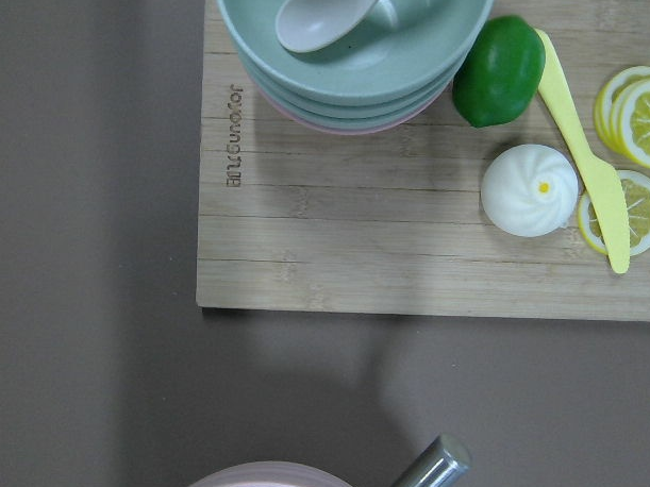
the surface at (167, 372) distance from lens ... 35.5 cm.
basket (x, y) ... Not in frame.
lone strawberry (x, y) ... Lone strawberry not visible.
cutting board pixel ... (387, 256)
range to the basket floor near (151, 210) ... Not found.
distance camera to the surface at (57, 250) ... 35.6 cm.
